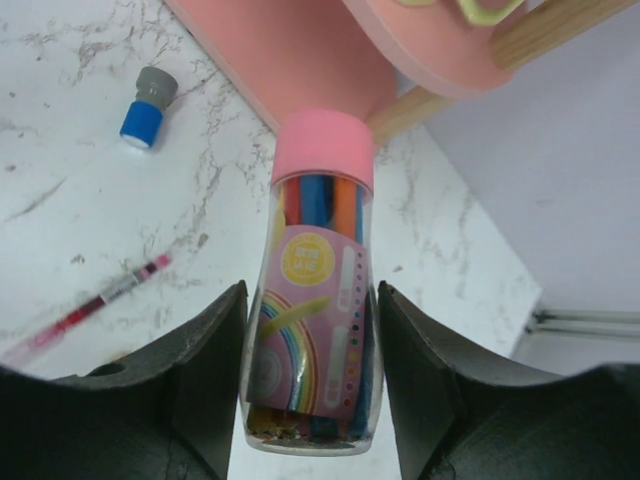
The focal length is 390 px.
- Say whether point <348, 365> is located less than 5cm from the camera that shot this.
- No
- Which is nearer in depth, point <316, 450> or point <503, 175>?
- Point <316, 450>
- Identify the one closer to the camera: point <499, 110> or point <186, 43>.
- Point <186, 43>
